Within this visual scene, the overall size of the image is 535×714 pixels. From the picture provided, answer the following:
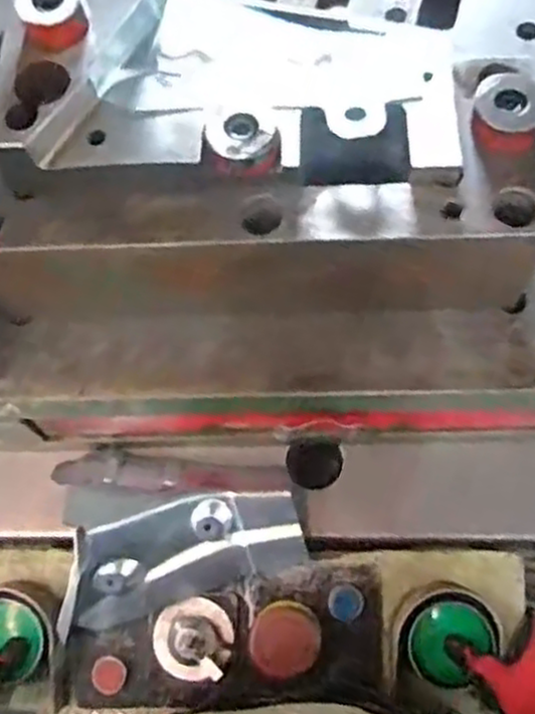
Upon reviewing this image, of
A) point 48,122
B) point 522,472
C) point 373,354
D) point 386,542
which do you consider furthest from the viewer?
point 522,472

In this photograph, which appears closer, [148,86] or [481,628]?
[148,86]

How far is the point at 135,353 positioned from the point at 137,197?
12.1 centimetres

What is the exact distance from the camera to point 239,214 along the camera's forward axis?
18.72 inches

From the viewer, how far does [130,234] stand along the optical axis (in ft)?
1.553

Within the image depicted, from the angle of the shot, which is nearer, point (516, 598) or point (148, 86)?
point (148, 86)

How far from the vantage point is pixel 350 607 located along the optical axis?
24.07 inches

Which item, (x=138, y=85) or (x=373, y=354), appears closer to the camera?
(x=138, y=85)

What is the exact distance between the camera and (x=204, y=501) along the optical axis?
61.1cm

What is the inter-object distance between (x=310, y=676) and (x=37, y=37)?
1.742ft

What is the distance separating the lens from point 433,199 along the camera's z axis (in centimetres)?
47.1

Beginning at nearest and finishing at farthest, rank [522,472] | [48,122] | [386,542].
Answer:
[48,122] < [386,542] < [522,472]

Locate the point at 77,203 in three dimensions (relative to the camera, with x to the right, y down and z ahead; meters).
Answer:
(-0.121, -0.098, 0.483)

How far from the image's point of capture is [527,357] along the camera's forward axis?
0.530m

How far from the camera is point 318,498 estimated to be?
2.128 feet

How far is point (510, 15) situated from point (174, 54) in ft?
1.066

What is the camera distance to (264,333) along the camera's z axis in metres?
0.535

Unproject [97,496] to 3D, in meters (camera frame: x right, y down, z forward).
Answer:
(-0.138, 0.113, 0.605)

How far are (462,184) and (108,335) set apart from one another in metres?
0.265

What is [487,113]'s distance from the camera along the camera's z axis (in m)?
0.468

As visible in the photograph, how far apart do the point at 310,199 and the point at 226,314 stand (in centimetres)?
10.3

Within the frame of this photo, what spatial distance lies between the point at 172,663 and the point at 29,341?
290mm

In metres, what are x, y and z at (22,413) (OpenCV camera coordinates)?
(-0.188, 0.044, 0.578)
